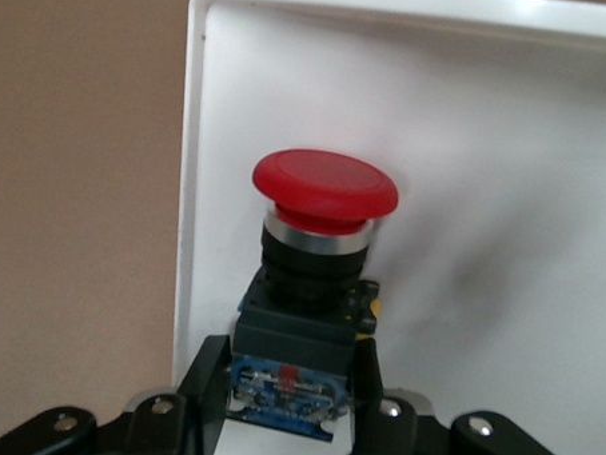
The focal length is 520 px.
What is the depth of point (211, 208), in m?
0.166
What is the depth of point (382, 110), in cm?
14.9
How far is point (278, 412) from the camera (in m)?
0.149
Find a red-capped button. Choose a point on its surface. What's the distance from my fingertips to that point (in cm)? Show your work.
Where the fingertips would meet: pixel (292, 368), depth: about 16.4 cm
Red-capped button: pixel (325, 192), depth: about 13.0 cm
Forward = object depth - fingertip depth = 13.0 - 16.4 = -3.4 cm
Right of the fingertips: about 1.0 cm
Down from the fingertips: about -5.7 cm
Total distance = sqrt(forward^2 + right^2 + down^2) = sqrt((-3.4)^2 + 1.0^2 + (-5.7)^2) = 6.7 cm
